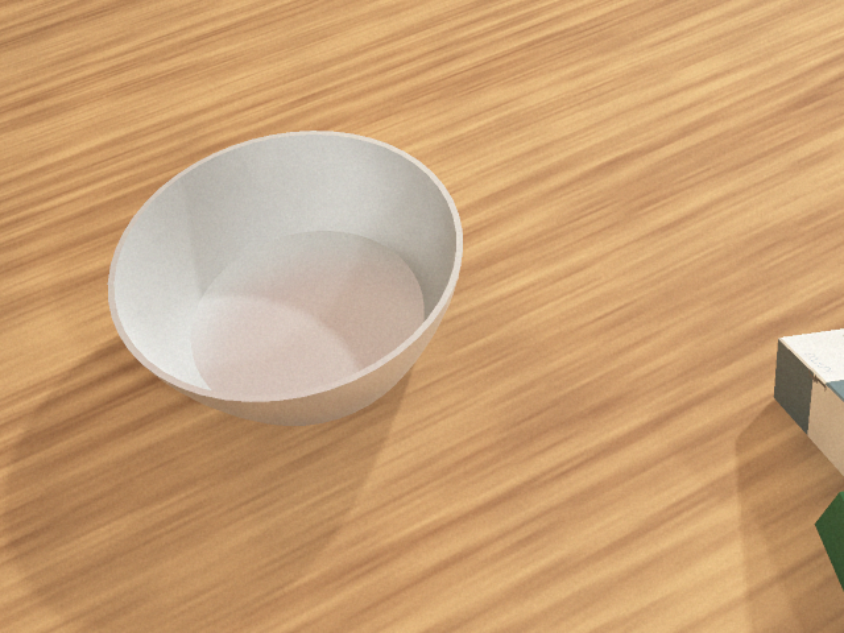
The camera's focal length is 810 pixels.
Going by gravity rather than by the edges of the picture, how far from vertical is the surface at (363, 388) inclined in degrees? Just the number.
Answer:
16
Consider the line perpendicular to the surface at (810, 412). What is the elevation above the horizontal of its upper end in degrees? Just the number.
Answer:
0
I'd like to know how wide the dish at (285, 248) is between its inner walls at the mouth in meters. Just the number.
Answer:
0.10
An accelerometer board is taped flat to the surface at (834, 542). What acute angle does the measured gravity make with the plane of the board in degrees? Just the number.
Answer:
0
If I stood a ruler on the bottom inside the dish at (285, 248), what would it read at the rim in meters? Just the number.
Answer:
0.03
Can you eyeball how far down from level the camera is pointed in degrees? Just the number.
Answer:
53
